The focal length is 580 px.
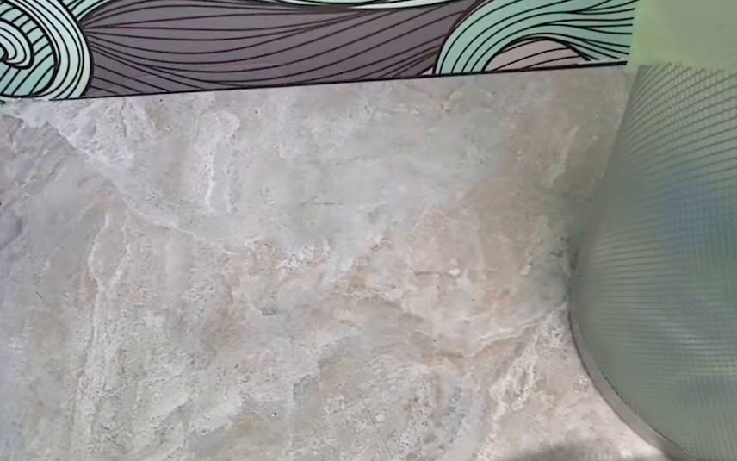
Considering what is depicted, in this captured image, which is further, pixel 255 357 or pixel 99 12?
pixel 99 12

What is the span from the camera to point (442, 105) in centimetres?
52.7

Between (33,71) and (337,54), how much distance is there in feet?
0.890

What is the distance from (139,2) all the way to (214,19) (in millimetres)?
61

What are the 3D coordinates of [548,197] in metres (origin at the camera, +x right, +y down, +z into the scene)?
(0.145, -0.022, 0.461)

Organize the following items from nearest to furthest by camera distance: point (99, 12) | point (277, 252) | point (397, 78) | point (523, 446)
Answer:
point (523, 446), point (277, 252), point (99, 12), point (397, 78)

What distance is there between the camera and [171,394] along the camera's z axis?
14.76 inches

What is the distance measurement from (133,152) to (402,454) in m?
0.327

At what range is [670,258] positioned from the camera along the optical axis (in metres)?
0.278

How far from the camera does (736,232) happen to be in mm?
238

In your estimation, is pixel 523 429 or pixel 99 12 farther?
pixel 99 12

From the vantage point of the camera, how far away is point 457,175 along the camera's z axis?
0.479 meters

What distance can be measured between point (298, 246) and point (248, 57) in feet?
0.668

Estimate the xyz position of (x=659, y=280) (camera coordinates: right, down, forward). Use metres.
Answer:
(0.150, 0.025, 0.291)

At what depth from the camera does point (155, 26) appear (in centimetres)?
53.1

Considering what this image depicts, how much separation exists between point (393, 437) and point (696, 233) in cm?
20.3

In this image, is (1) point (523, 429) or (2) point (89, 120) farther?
(2) point (89, 120)

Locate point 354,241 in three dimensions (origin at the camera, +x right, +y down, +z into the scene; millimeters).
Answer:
(-10, 10, 442)

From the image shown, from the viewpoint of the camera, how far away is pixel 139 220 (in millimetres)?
462

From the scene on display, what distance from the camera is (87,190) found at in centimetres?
48.1

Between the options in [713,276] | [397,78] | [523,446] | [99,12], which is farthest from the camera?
[397,78]

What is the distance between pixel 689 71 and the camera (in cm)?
22.9

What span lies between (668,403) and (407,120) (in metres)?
0.304
